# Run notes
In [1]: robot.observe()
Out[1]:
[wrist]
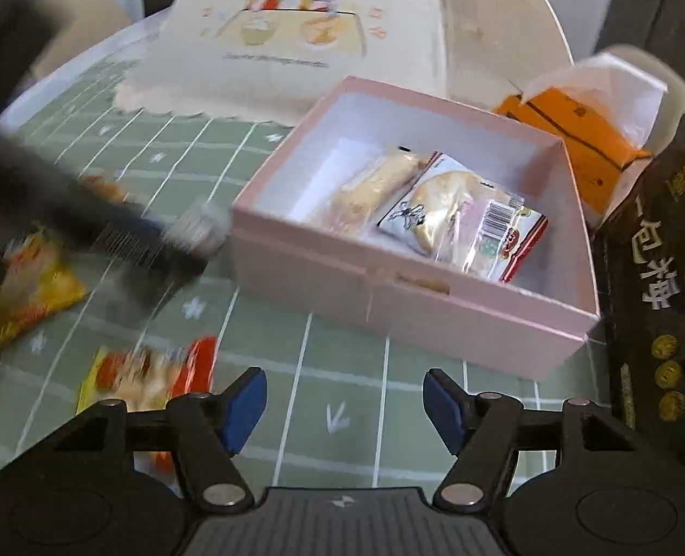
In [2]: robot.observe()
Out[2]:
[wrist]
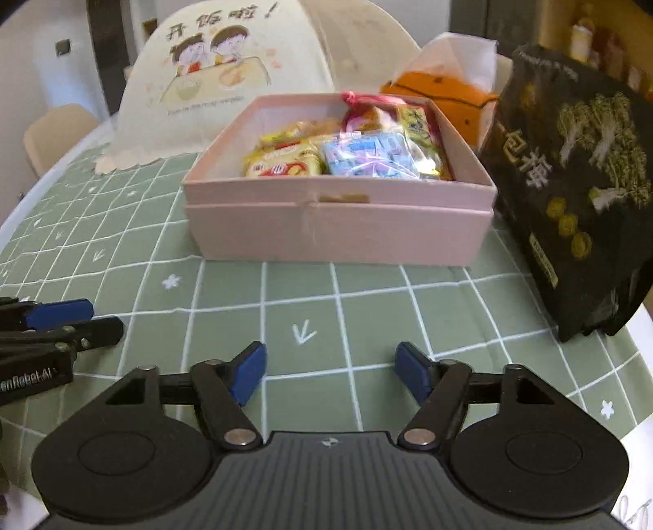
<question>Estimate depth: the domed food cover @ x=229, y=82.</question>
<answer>32.4 cm</answer>
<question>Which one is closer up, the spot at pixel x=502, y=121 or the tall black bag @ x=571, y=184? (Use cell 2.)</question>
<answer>the tall black bag @ x=571, y=184</answer>
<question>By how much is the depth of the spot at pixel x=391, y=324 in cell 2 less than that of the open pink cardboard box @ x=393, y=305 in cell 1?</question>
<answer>3.3 cm</answer>
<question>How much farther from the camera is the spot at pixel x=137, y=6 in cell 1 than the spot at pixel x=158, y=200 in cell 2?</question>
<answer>214.6 cm</answer>
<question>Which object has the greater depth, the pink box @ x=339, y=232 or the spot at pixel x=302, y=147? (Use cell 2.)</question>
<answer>the spot at pixel x=302, y=147</answer>
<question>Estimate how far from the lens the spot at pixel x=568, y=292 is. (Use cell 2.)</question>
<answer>14.8 cm</answer>
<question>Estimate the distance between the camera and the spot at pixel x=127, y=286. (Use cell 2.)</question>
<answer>19.7 cm</answer>
